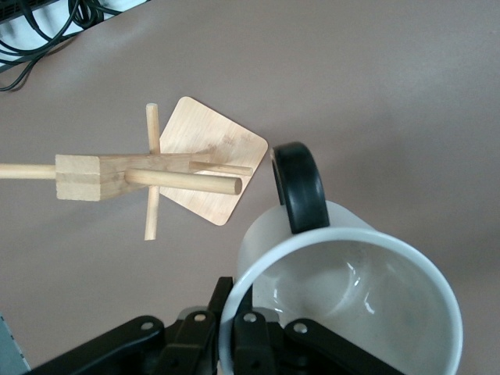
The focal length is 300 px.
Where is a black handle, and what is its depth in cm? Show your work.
Pixel: (301, 187)
Edges: (289, 143), (310, 230)
Apparent span = √((310 − 289)² + (230 − 143)²) = 89 px
Actual span ≈ 3.8 cm
Depth = focal length × actual span ÷ apparent span = 300 × 3.8 ÷ 89 = 12.8 cm
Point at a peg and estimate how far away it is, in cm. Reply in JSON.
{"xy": [184, 180], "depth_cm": 17.9}
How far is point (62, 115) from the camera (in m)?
0.506
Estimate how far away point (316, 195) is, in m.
0.117
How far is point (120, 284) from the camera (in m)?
0.537
